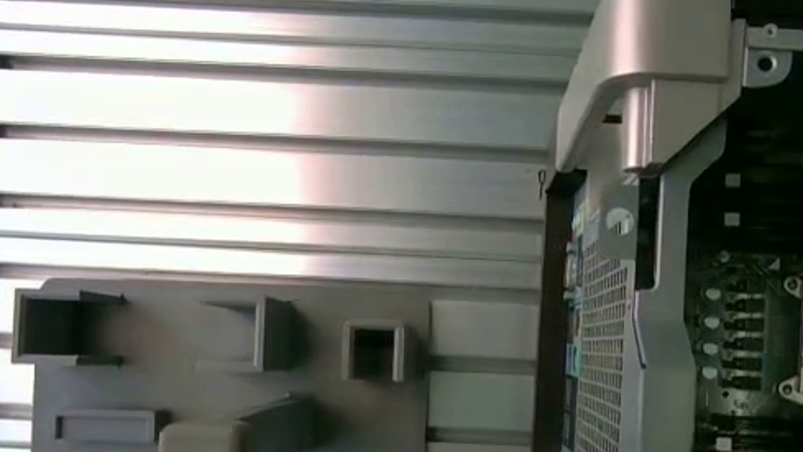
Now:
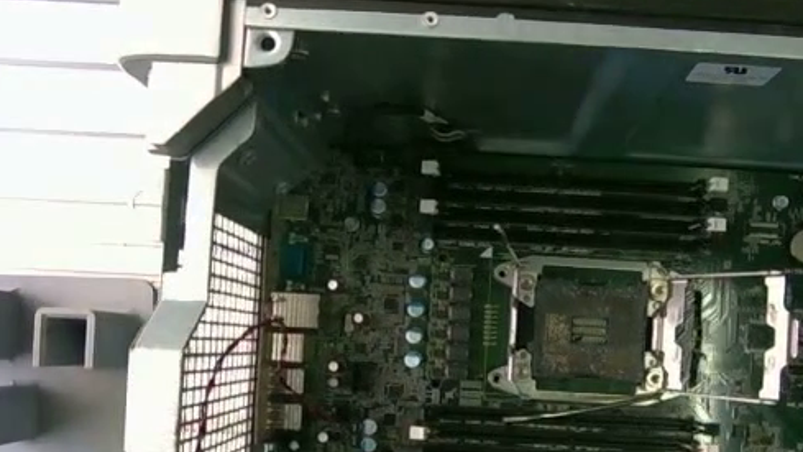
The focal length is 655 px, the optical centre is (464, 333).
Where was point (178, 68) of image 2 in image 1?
[676, 86]
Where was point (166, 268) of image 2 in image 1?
[638, 287]
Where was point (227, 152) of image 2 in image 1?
[699, 170]
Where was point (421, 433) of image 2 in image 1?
[728, 444]
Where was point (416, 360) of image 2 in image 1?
[714, 372]
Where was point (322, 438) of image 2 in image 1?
hidden
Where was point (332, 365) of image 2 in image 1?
hidden
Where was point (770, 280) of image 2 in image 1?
out of view
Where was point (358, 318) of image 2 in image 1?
hidden
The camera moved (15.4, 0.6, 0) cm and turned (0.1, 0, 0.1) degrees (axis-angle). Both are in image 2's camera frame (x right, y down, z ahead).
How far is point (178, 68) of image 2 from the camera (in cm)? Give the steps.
Same point in image 1: (676, 86)
Lens distortion: small
Without the rotation = (676, 86) rotated by (-0.1, 0, -0.1) degrees = (675, 87)
Parallax in x = 675 − 178 = 497 px
Pixels from centre = 675 − 464 = 211 px
Depth = (focal length × move right − pixels from centre × move ahead) ÷ parallax = (655 × 15.4 − 211 × 0) ÷ 497 = (10087 − 0) ÷ 497 = 10087 ÷ 497 = 20.3 cm
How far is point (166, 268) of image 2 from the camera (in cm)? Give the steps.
Same point in image 1: (638, 287)
Lens distortion: small
Without the rotation = (638, 287) rotated by (-0.1, 0, -0.1) degrees = (638, 288)
Parallax in x = 638 − 166 = 472 px
Pixels from centre = 638 − 464 = 174 px
Depth = (focal length × move right − pixels from centre × move ahead) ÷ parallax = (655 × 15.4 − 174 × 0) ÷ 472 = (10087 − 0) ÷ 472 = 10087 ÷ 472 = 21.4 cm
